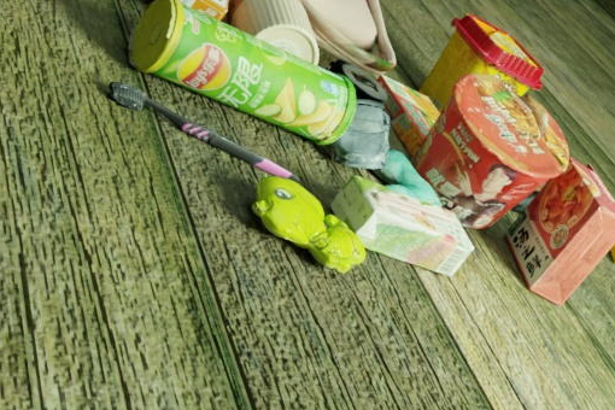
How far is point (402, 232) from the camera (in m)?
0.945
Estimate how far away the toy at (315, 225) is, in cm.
87.0
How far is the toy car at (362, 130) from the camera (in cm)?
109.3
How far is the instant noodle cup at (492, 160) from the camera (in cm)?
112.8
